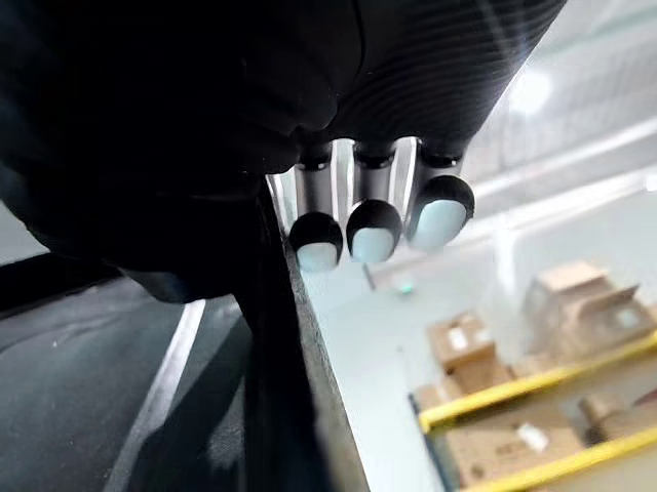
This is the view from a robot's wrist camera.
- depth from camera for the surface at (507, 56)
(in metres) Digits only.
= 0.080
- The surface at (62, 327) and the surface at (33, 208): which is further from the camera?
= surface at (62, 327)
- Where along the depth axis is the surface at (464, 40), counting from the camera? (in metres) Digits only.
= 0.069
- Tell me how far into the scene the surface at (454, 76) sits, measured from the camera. (in metres) Digits only.
= 0.078
- What distance is the surface at (371, 256) from the camera at? (in metres) Digits only.
= 0.136
- Tell me the distance between the surface at (62, 327) and the surface at (507, 56). (in metres) Digits only.
= 0.348
- Say the depth of the surface at (306, 178). (in metres) Digits only.
= 0.119
